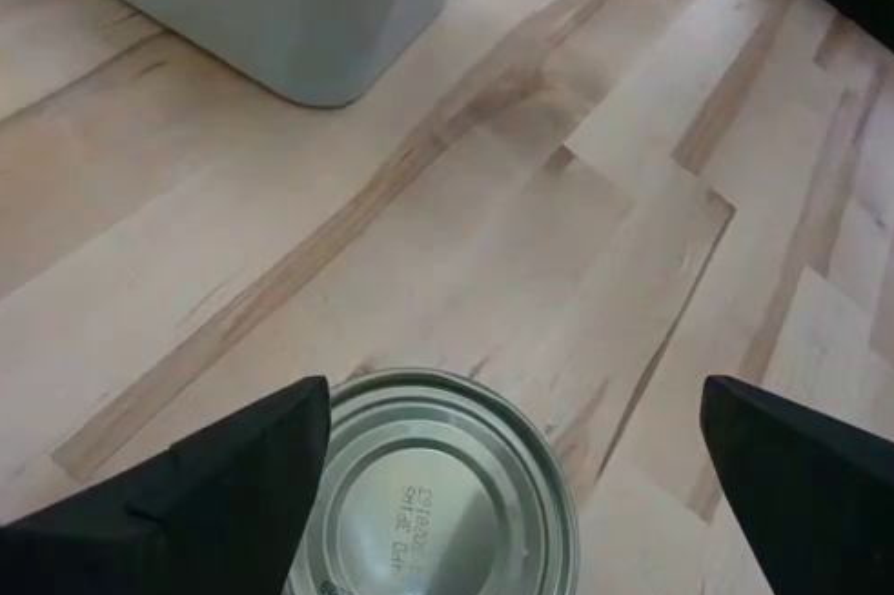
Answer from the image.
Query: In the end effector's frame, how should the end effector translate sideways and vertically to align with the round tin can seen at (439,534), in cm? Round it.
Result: 2 cm left; 7 cm down
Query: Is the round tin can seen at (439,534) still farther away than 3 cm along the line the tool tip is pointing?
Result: Yes
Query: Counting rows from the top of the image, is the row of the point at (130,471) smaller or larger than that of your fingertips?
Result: Larger
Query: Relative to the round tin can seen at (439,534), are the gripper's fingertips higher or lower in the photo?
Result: Higher
